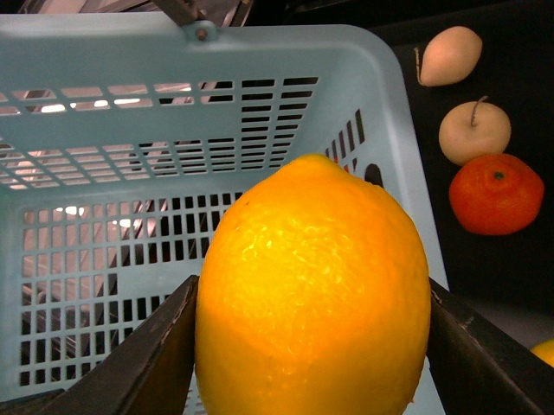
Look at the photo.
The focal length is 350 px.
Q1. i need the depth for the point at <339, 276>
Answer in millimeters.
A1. 70

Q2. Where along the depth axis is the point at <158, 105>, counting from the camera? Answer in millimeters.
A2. 233

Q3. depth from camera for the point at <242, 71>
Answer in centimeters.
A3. 21.7

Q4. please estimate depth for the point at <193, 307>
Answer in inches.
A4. 3.4

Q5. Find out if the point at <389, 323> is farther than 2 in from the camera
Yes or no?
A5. yes

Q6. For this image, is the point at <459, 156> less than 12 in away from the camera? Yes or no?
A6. no

